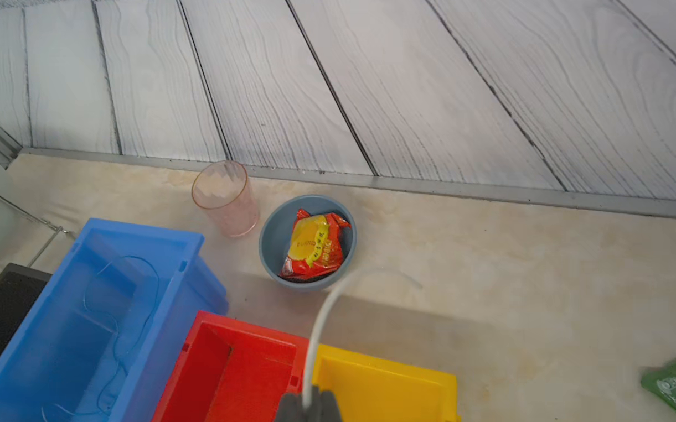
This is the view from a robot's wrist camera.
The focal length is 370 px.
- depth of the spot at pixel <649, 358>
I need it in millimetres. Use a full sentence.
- The camera sees the spot at pixel <649, 358> at a depth of 369 millimeters.
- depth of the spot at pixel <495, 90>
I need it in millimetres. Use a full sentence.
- The camera sees the spot at pixel <495, 90> at a depth of 381 millimeters.
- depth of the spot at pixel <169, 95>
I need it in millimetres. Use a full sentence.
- The camera sees the spot at pixel <169, 95> at a depth of 486 millimeters.
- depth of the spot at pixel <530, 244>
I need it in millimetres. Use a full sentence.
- The camera sees the spot at pixel <530, 244> at a depth of 439 millimeters.
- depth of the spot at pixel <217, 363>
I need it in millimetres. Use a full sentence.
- The camera sees the spot at pixel <217, 363> at a depth of 391 millimeters.
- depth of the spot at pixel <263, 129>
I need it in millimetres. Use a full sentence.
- The camera sees the spot at pixel <263, 129> at a depth of 495 millimeters.
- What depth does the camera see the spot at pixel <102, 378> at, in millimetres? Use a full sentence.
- The spot at pixel <102, 378> has a depth from the camera of 420 millimeters.
